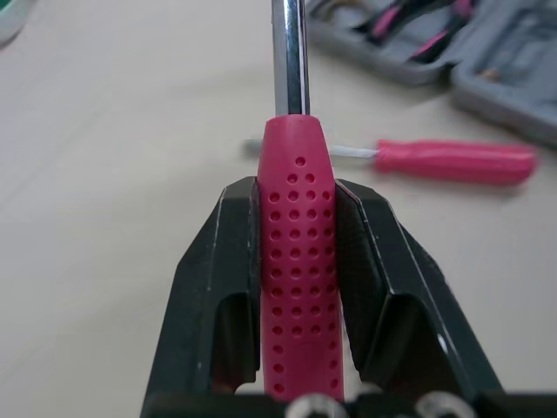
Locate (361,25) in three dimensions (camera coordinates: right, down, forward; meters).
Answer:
(0.064, -0.142, 0.265)

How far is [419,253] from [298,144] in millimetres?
39

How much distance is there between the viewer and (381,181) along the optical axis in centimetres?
21.6

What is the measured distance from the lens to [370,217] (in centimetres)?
6.8

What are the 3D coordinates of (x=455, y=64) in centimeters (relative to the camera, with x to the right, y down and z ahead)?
(12.0, -9.9, 23.3)

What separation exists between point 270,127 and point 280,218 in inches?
0.98

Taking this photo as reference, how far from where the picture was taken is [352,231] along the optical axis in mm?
71

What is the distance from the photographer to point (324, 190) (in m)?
0.084

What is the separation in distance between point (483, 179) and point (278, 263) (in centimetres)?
16.3

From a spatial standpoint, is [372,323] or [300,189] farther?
[300,189]

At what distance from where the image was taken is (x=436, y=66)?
23.3 cm

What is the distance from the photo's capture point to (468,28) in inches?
9.62

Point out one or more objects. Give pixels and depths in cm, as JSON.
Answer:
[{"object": "dotted pink grip", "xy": [298, 279], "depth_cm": 8.3}]

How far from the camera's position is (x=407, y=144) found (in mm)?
207

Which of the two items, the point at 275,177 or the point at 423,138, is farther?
the point at 423,138

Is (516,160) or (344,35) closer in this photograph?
(516,160)

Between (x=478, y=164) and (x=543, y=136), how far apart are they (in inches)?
1.98

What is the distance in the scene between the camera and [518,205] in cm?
19.3
